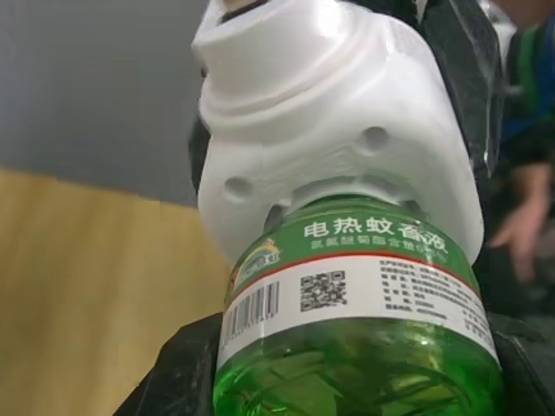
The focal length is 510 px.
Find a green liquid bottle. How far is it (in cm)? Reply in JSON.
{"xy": [359, 372], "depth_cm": 6.4}
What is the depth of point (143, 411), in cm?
6.5
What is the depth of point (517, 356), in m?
0.07
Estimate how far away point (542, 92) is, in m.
0.31
